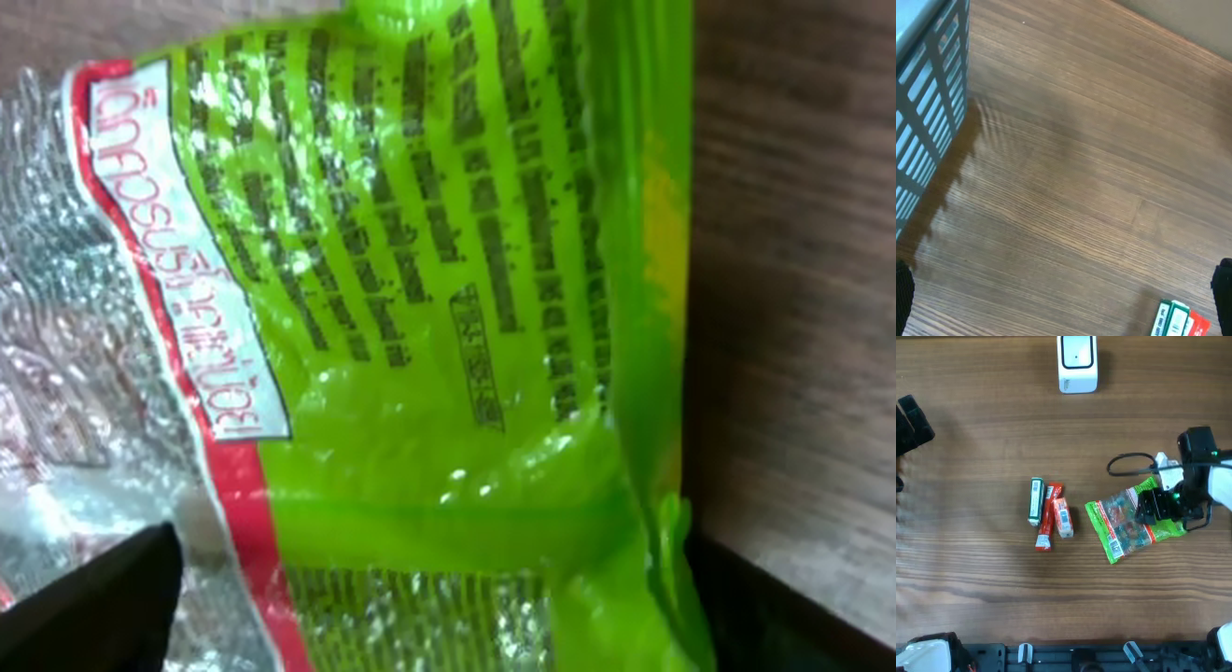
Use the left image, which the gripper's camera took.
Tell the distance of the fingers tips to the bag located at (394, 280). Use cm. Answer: It's 4.6 centimeters.
